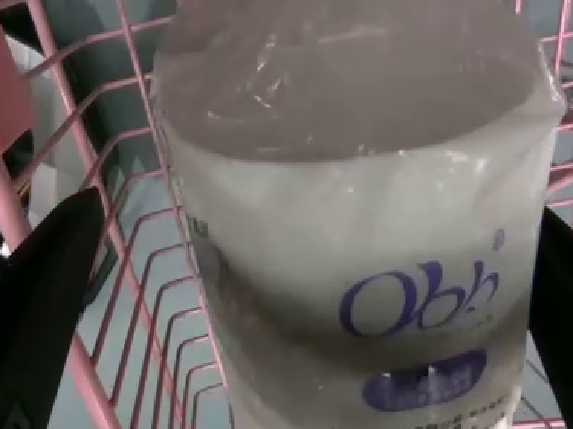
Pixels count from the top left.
In this image, the depth of the spot at column 98, row 69 is roughly 76.9 centimeters.
The segment joining the spot at column 2, row 90 and the spot at column 54, row 112 has a length of 51.9 centimeters.
Checking the spot at column 80, row 64 against the spot at column 54, row 112, the farther from the camera turns out to be the spot at column 80, row 64.
Measured from the camera, the spot at column 118, row 106 is 79.1 centimeters away.
